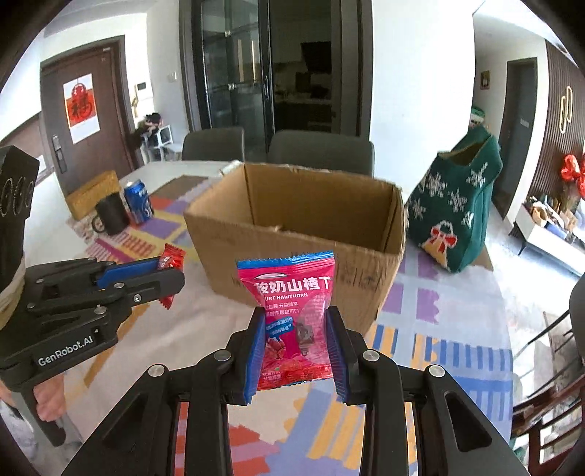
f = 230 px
What's the z-distance of the candy @ (171, 258) from the camera in millimetres? Answer in JSON. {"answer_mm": 134}
What's the z-distance of the surface at (292, 335) from the camera in millimetres? Answer in JSON. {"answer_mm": 112}
Please determine how far apart the pink hawthorn snack packet @ (293, 308) and the surface at (205, 137) are. I need it in millimetres. Answer in JSON. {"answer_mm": 1052}
